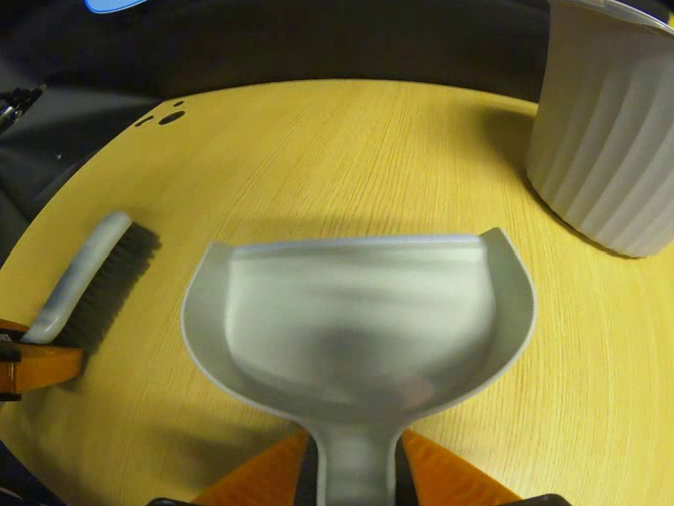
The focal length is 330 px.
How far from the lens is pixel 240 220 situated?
26.9cm

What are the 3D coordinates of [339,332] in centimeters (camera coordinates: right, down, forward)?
(0.1, 5.0, 17.6)

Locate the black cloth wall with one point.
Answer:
(351, 32)

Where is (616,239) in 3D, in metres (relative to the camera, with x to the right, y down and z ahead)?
(0.232, -0.024, 0.192)

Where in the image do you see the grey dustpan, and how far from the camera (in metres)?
[356,328], 0.176 metres

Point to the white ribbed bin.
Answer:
(636, 142)

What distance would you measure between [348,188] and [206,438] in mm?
245

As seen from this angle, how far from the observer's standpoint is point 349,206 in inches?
10.38

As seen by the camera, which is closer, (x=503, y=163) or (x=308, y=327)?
(x=308, y=327)

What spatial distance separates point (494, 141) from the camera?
317mm

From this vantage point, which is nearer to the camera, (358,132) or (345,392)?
(345,392)

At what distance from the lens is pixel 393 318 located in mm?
177

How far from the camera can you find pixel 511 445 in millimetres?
129

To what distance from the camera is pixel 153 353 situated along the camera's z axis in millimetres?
196

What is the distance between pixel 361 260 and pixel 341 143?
0.188 meters

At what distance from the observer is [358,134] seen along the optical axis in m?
0.332

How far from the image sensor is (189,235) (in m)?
0.265

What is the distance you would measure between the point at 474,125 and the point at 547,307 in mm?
272

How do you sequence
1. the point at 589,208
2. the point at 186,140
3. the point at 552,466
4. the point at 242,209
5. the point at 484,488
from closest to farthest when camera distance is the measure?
1. the point at 484,488
2. the point at 552,466
3. the point at 589,208
4. the point at 242,209
5. the point at 186,140

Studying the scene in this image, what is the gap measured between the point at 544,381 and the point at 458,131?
0.308 metres
